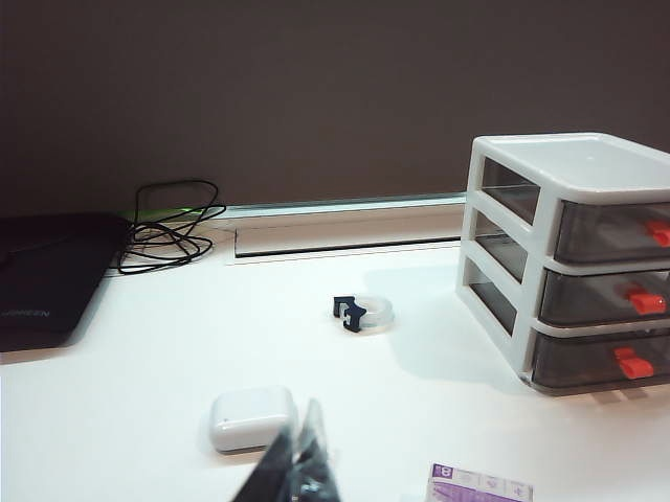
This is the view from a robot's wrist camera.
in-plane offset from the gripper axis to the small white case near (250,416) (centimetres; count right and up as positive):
[-5.1, -15.8]
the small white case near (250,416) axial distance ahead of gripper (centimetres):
14.8
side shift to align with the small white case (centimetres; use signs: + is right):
-5.1
